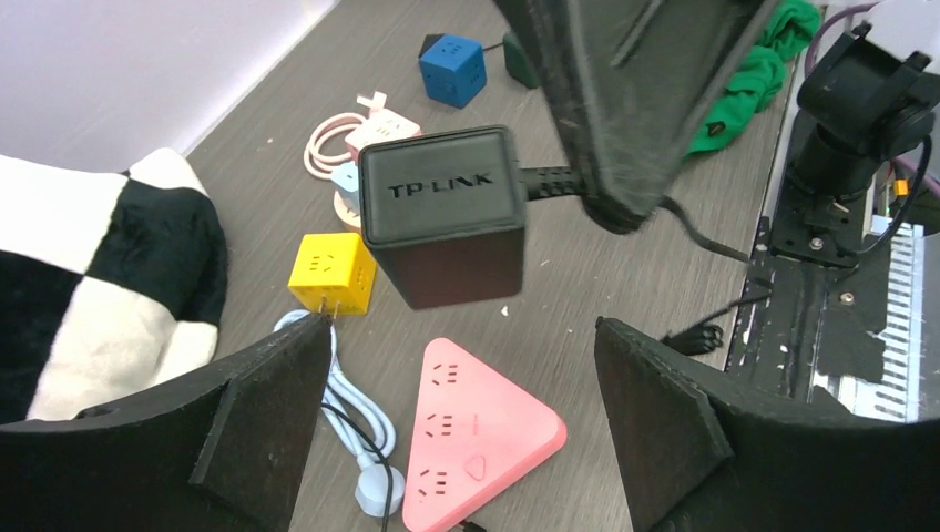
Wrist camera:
**If the pink triangular power strip were knocked directly away from the yellow cube socket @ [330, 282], would it slide toward the left or right edge of the picture?**
right

**To tow the pink triangular power strip farther from the yellow cube socket, which way should the robot drag it, left or right?**
right

